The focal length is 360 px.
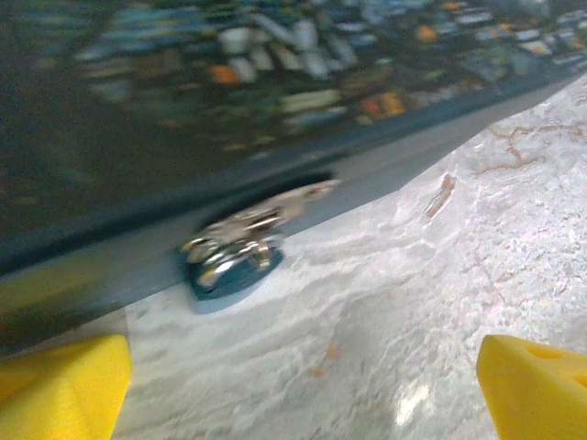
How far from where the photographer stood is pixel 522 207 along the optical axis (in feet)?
0.517

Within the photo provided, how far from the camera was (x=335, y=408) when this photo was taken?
108mm

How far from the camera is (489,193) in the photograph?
154mm

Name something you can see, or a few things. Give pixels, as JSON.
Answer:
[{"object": "small blue padlock", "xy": [230, 261]}, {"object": "dark blue painted box", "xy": [230, 92]}]

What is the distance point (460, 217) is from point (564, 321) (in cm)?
6.0

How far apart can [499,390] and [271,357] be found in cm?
6.0

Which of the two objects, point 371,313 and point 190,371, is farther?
point 371,313

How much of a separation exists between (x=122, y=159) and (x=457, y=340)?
125 millimetres

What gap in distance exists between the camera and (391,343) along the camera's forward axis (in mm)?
120

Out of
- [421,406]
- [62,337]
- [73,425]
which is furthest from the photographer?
[421,406]

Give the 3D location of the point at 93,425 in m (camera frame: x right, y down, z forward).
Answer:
(-0.045, 0.045, 0.079)

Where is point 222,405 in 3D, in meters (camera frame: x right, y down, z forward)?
(-0.021, 0.052, 0.100)

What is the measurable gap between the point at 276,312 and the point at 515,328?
0.095 metres

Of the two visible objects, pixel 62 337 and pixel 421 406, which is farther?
pixel 421 406

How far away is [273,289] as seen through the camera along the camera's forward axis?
0.114 meters

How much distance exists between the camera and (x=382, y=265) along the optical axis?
0.420 ft

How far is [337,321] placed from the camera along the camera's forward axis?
11.7 cm

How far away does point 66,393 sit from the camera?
0.070 metres
